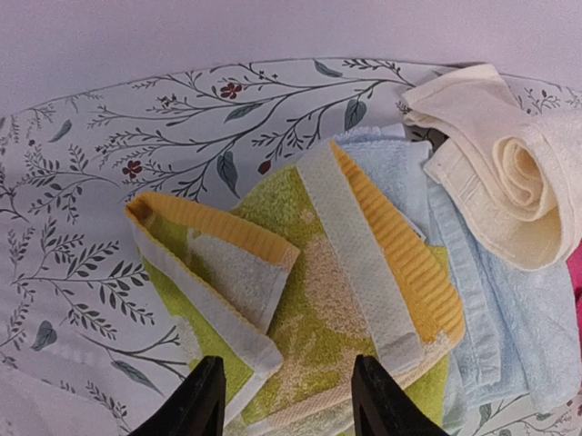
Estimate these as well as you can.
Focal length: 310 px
How far is the spot at pixel <388, 336> from where the picture was taken in centimetres? A rough figure will do.

12 cm

Checking: how far is the spot at pixel <382, 299> from my camera right now in centimetres? A rough figure will do.

13 cm

I'd like the distance from the camera to the spot at pixel <392, 111>. In centimetres, please. A rough figure will do.

21 cm

